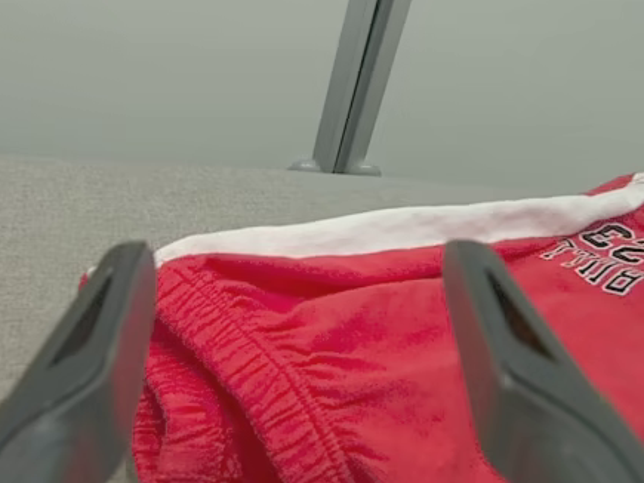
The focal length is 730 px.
**Question:** What's the distance between pixel (250, 185) and pixel (253, 332)? Answer in cm. Leave out the unit.
**Answer:** 21.2

**Question:** Looking at this photo, what's the depth of pixel (5, 260)? Answer in cm. Leave out the unit.
**Answer:** 30.5

**Question:** Does pixel (250, 185) lie beyond 94 centimetres of the camera? Write 1 for yes and 0 for no.
**Answer:** 0

**Question:** Is the distance from the camera to pixel (169, 65) greater than the distance to pixel (253, 332)? Write 1 for yes and 0 for no.
**Answer:** 1

**Question:** How distant is pixel (5, 260) from pixel (169, 65)? Answer in cm. Leave out the unit.
**Answer:** 38.9

